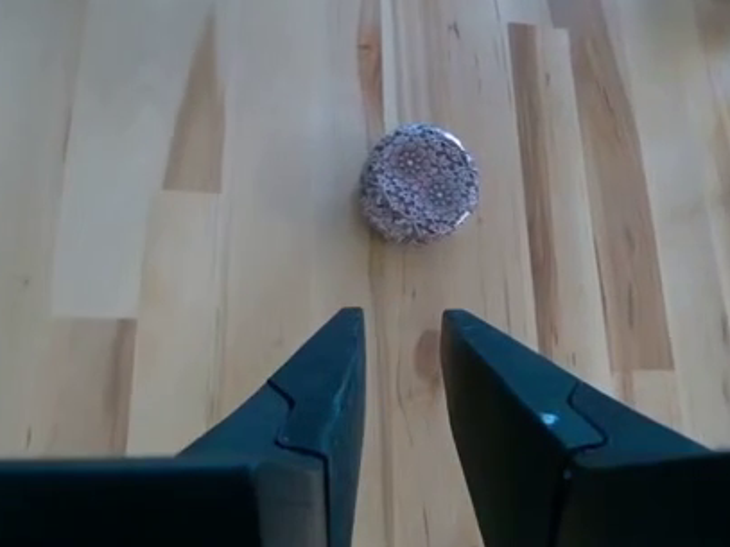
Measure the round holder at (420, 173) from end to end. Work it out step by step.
Actual span ≈ 6.4 cm
Edges: (419, 124), (419, 243)
Span in the image = 243 - 124 = 119 px
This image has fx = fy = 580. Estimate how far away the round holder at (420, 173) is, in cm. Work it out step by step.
Distance = focal length × actual span / span in the image = 580 × 6.4 / 119 = 31.2 cm
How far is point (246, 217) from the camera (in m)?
0.323
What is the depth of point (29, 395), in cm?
27.9
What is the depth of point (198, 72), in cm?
34.0
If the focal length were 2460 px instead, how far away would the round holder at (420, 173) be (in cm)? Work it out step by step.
Distance = focal length × actual span / span in the image = 2460 × 6.4 / 119 = 132.3 cm
